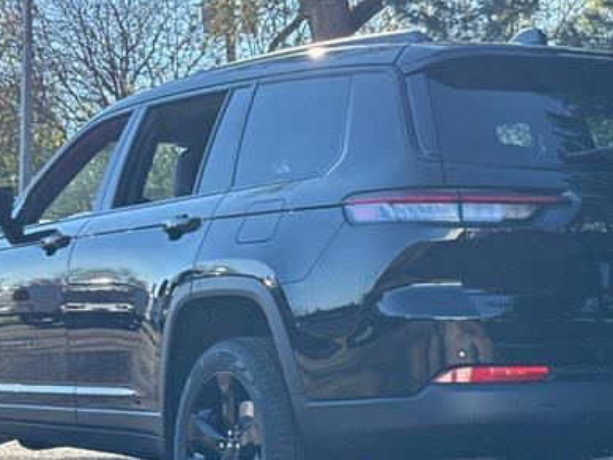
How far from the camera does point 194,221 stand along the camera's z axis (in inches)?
237

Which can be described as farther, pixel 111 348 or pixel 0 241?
pixel 0 241

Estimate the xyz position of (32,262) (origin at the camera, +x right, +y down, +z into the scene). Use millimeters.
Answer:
(-1220, 144, 7265)

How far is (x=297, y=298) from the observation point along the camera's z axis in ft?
17.4

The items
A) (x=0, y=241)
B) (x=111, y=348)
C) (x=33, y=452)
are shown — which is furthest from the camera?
(x=33, y=452)

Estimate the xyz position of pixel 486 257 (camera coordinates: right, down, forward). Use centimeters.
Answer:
(56, 9, 504)

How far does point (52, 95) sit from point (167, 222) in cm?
2152

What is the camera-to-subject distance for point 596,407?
5.09m

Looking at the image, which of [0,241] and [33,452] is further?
[33,452]

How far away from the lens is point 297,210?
544 centimetres

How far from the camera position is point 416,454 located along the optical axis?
5.08m

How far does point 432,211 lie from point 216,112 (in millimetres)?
1709

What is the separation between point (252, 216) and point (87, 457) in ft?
14.4

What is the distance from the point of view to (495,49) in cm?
553

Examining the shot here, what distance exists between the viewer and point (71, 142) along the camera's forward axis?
24.8ft

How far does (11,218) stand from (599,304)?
333 centimetres

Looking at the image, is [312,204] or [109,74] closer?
[312,204]

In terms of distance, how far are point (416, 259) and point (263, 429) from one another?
85 cm

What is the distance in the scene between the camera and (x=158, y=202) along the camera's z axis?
643cm

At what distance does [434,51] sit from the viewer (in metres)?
5.48

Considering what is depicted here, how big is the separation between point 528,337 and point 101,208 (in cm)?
248

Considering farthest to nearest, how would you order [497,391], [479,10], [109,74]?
[109,74] > [479,10] > [497,391]

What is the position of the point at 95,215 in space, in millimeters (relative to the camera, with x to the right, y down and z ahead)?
(-895, -63, 6916)
